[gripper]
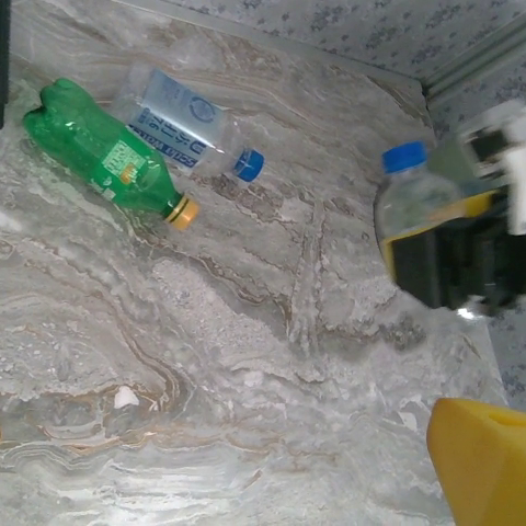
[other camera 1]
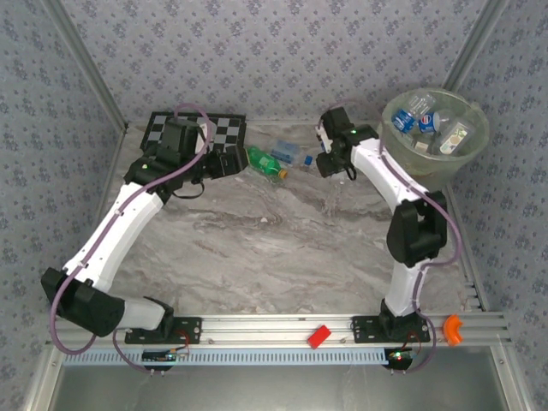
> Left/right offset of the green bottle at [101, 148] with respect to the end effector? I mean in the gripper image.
left: 0.088 metres
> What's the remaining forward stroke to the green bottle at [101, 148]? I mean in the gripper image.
0.283 metres
